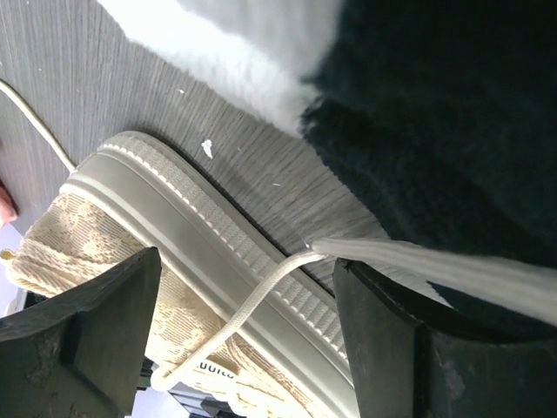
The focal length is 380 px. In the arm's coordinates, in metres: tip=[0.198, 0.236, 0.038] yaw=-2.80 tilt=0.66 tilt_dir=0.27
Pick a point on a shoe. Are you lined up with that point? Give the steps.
Shoe: at (136, 202)
Where the gripper would land, going straight down: (288, 214)
Error right in the picture ≈ -0.057 m
Error up in the picture ≈ 0.002 m
Picture right, in the arm's axes = (cos(yaw), sin(yaw)) = (cos(-2.80), sin(-2.80)) = (-0.942, -0.335)
Picture up, in the arm's axes = (-sin(yaw), cos(yaw)) = (0.335, -0.942)
Move = error right × picture right + error up × picture up = -0.057 × (-0.942, -0.335) + 0.002 × (0.335, -0.942) = (0.054, 0.017) m
New position = tip + move = (0.198, 0.236) + (0.054, 0.017) = (0.252, 0.253) m
Length of the move = √(0.054² + 0.017²) = 0.057 m
Lined up (within 0.02 m)? 0.057 ≥ 0.02, so no
